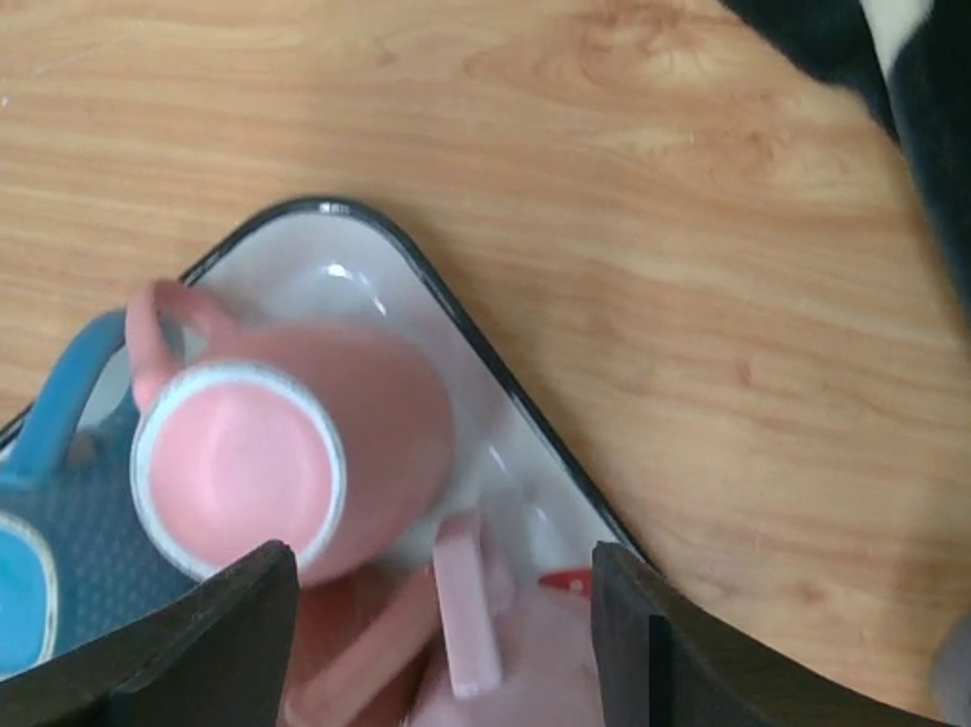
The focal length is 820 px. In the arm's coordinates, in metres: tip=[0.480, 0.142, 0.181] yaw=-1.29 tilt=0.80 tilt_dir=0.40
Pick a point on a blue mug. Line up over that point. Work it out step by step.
Blue mug: pixel (29, 569)
Going straight down, the gripper lands at: (508, 475)
Error right in the image ≈ -0.117 m
Error up in the image ≈ -0.016 m
Image right, in the arm's axes = (cos(yaw), sin(yaw)) = (cos(-1.29), sin(-1.29)) = (0.277, -0.961)
Image up, in the arm's axes = (-sin(yaw), cos(yaw)) = (0.961, 0.277)
Move = error right × image right + error up × image up = -0.117 × (0.277, -0.961) + (-0.016) × (0.961, 0.277) = (-0.048, 0.108) m
New position = tip + move = (0.480, 0.142) + (-0.048, 0.108) = (0.432, 0.250) m
Length of the move = √((-0.048)² + 0.108²) = 0.118 m
Lined up already (within 0.02 m)? 0.118 ≥ 0.02, so no
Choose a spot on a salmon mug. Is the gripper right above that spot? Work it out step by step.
Salmon mug: pixel (294, 438)
Going straight down, the gripper lands at: (508, 475)
Error right in the image ≈ -0.044 m
Error up in the image ≈ 0.019 m
Image right, in the arm's axes = (cos(yaw), sin(yaw)) = (cos(-1.29), sin(-1.29)) = (0.277, -0.961)
Image up, in the arm's axes = (-sin(yaw), cos(yaw)) = (0.961, 0.277)
Move = error right × image right + error up × image up = -0.044 × (0.277, -0.961) + 0.019 × (0.961, 0.277) = (0.006, 0.048) m
New position = tip + move = (0.480, 0.142) + (0.006, 0.048) = (0.486, 0.190) m
Length of the move = √(0.006² + 0.048²) = 0.048 m
Lined up (within 0.02 m)? 0.048 ≥ 0.02, so no
